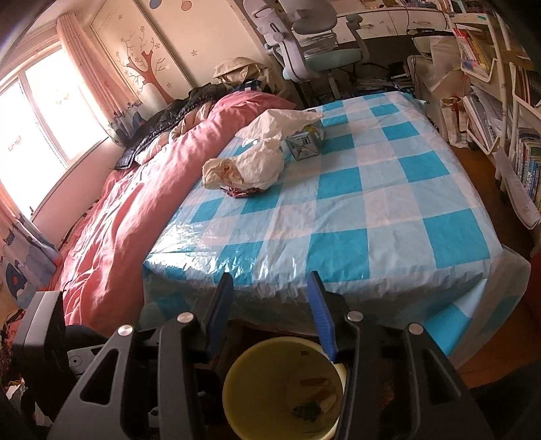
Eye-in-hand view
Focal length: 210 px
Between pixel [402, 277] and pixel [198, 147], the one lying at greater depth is pixel [198, 147].
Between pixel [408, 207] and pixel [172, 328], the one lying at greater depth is pixel [408, 207].
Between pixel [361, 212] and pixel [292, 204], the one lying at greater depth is pixel [292, 204].
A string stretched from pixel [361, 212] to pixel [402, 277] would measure 83 millimeters.
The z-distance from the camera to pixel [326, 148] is 319 millimeters.
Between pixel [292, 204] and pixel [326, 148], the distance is 135 millimeters.
